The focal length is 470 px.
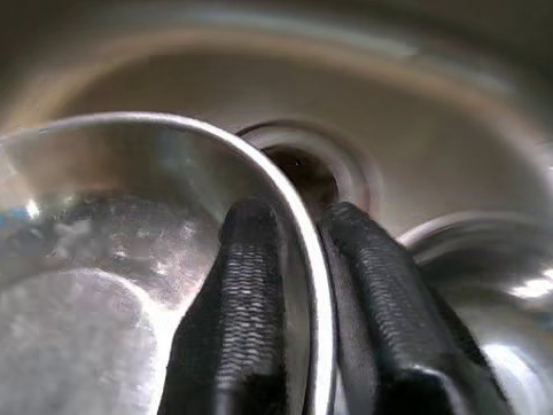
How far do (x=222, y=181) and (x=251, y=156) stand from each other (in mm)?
20

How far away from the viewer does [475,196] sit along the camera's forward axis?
29.0 cm

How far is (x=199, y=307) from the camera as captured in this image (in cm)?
6.8

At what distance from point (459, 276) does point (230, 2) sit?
239mm

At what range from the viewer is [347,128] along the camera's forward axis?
319 millimetres

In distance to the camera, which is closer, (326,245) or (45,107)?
(326,245)

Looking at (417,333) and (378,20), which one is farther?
(378,20)

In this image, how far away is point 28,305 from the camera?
5.94 inches

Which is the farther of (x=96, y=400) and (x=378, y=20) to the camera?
(x=378, y=20)

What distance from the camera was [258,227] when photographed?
8.4 cm

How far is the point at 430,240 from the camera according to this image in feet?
0.790

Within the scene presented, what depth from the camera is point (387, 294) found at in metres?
0.068

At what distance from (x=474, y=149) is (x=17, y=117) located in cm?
29.3

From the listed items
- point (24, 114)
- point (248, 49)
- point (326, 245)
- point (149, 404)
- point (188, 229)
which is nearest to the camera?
point (326, 245)

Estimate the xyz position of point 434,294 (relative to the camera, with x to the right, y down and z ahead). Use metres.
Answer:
(0.023, 0.013, 0.071)

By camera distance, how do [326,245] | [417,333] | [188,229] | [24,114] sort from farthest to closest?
[24,114], [188,229], [326,245], [417,333]

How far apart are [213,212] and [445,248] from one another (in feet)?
0.459

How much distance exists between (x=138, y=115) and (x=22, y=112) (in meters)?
0.183

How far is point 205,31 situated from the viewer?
0.333 m

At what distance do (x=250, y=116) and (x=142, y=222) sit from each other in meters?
0.177

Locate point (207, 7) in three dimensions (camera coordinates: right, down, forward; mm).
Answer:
(-50, -146, 329)

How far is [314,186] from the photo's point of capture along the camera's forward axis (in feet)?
0.995

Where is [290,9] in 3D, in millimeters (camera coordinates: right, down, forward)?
(10, -144, 329)
